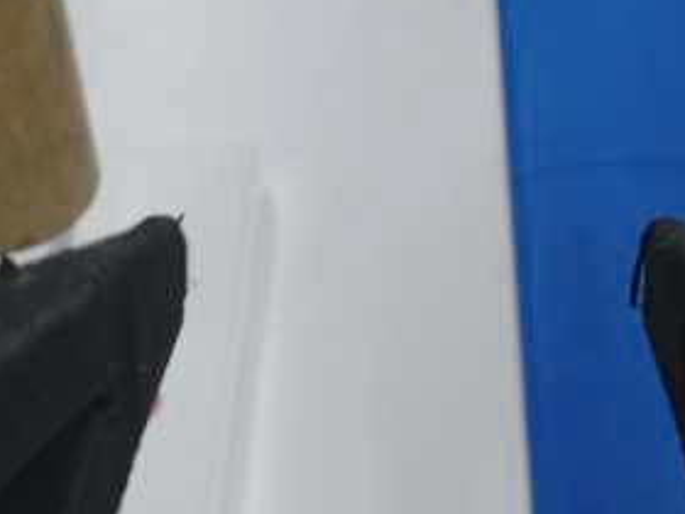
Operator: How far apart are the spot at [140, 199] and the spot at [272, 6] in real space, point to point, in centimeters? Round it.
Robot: About 13 cm.
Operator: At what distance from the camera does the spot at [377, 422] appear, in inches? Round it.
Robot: About 18 in.
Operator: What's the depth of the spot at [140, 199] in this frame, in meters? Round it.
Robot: About 0.50 m.
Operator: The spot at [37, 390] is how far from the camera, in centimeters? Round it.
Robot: About 12 cm.
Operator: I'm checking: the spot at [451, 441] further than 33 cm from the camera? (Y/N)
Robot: Y.
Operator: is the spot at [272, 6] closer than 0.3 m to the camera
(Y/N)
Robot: N.
